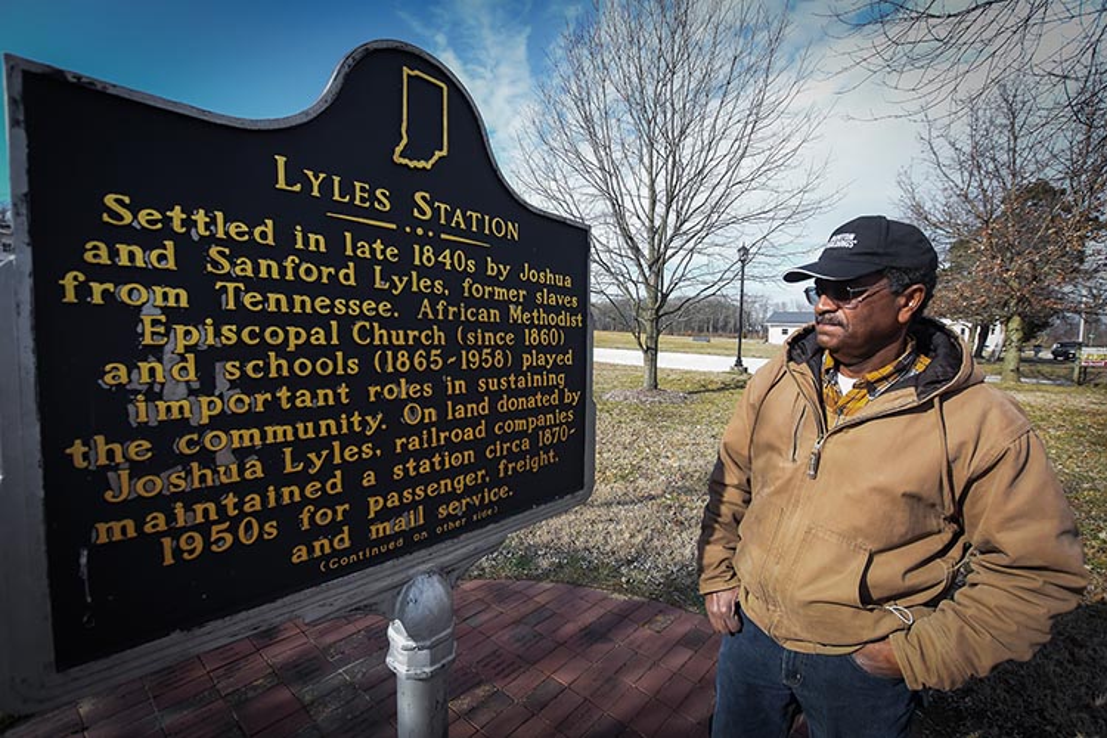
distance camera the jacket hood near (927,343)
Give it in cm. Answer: ~105.9 cm
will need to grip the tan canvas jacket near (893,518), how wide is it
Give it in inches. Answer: ~24.1 in
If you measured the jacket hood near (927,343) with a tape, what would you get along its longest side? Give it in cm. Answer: ~33.1 cm
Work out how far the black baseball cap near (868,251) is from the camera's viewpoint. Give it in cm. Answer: ~99.9 cm
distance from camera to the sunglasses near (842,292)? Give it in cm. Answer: ~103.5 cm
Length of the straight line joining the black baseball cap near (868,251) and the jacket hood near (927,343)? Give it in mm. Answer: ~210 mm
